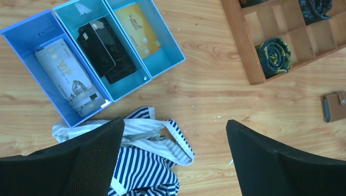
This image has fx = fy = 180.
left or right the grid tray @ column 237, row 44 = right
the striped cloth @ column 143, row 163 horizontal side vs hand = left
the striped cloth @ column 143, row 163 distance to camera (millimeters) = 305
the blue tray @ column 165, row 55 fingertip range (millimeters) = 258
